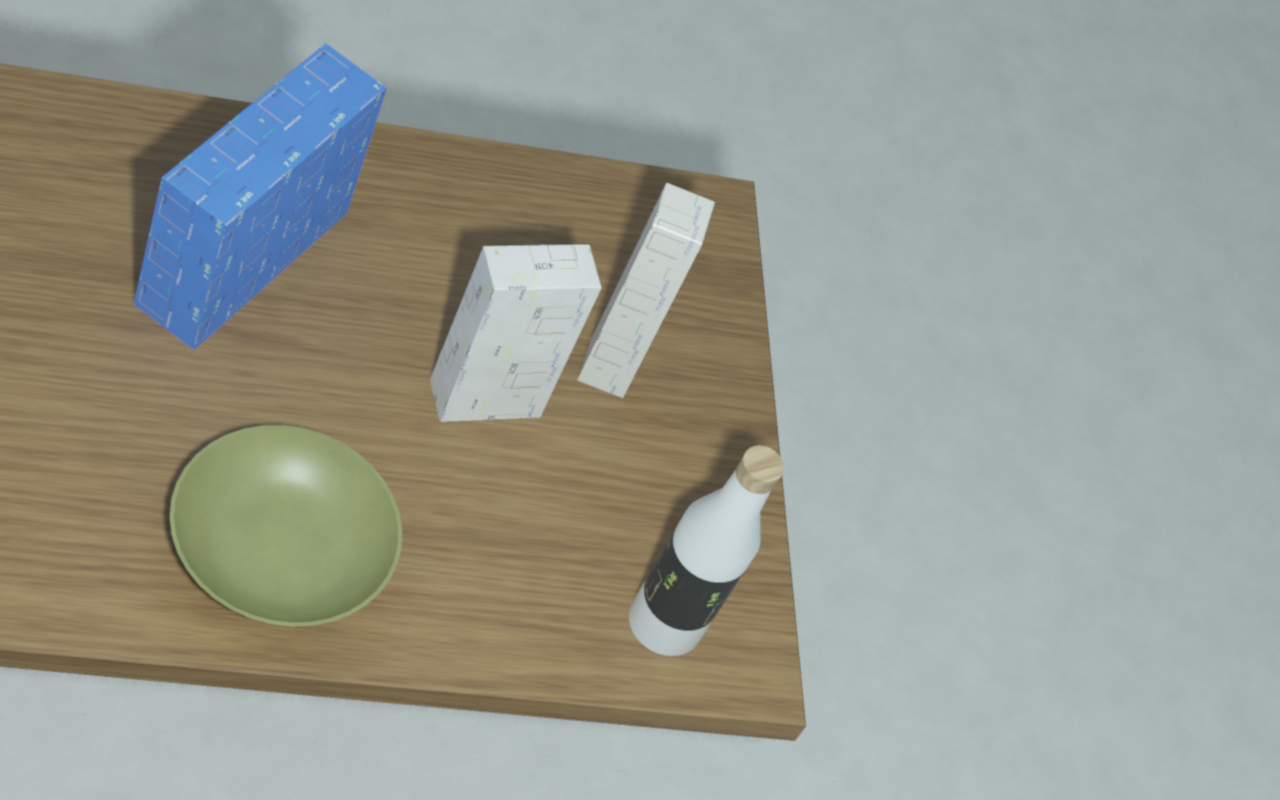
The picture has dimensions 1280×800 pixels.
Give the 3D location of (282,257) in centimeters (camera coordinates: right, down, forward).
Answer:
(-28.5, -11.4, 197.5)

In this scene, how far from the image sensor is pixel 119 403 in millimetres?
1886

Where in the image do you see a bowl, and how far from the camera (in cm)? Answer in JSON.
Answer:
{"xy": [286, 525], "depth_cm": 186.4}

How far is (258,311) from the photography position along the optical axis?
77.61 inches

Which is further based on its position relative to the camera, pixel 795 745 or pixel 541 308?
pixel 795 745

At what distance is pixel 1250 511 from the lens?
3.162 m

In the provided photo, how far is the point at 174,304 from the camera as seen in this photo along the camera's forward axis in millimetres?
1908

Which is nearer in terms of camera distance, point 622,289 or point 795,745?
point 622,289

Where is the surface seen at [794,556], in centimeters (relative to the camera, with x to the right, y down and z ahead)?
(18.2, 18.4, 291.3)

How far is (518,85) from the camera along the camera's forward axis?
3.202 meters

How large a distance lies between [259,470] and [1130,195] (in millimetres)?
1855

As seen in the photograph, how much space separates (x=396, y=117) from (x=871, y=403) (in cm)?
69.4

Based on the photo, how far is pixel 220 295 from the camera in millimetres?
1900

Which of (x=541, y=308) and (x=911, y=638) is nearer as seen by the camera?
(x=541, y=308)

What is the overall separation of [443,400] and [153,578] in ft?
0.909

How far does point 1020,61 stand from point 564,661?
186.8 centimetres

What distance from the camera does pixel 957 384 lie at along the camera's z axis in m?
3.137

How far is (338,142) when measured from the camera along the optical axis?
190.8 cm

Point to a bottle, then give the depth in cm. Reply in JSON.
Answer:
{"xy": [705, 558], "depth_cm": 179.4}
